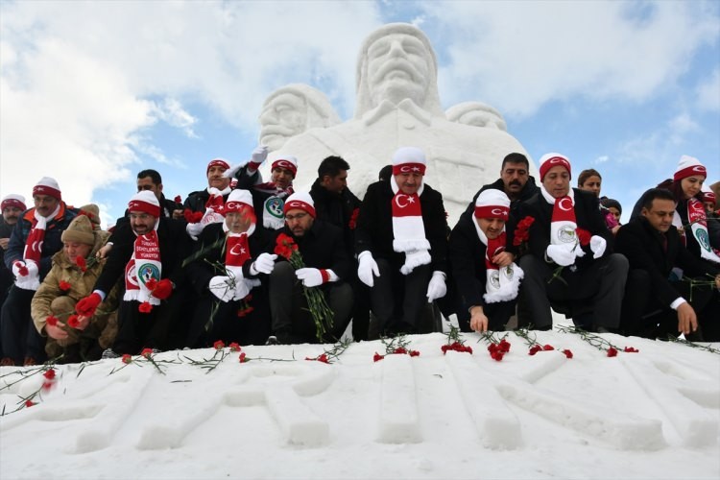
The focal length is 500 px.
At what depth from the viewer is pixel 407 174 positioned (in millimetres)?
3812

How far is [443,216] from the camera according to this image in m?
3.90

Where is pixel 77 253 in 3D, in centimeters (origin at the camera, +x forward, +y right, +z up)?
(404, -227, -11)

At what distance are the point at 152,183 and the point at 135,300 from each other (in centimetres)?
130

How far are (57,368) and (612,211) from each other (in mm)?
5003

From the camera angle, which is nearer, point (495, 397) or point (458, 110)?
point (495, 397)

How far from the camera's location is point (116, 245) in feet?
13.1

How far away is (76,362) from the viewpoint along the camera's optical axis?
12.9 feet

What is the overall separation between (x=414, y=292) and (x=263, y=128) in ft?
27.0

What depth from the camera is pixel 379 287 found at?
363 cm

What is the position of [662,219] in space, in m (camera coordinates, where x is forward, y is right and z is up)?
(3.70, 2.23, 0.15)

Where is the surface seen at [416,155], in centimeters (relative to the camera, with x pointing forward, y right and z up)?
(381, 43, 65)

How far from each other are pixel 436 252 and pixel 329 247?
833mm

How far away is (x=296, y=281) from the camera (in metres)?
3.69

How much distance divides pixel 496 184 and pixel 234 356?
2.44m

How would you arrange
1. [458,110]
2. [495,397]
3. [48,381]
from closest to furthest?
[495,397], [48,381], [458,110]

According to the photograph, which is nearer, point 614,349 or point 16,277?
point 614,349

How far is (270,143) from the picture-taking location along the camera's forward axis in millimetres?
10727

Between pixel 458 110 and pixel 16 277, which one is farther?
pixel 458 110

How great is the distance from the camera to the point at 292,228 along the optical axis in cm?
388

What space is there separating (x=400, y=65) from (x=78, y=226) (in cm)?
672

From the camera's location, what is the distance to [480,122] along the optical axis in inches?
420

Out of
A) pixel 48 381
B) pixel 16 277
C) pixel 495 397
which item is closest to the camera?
pixel 495 397
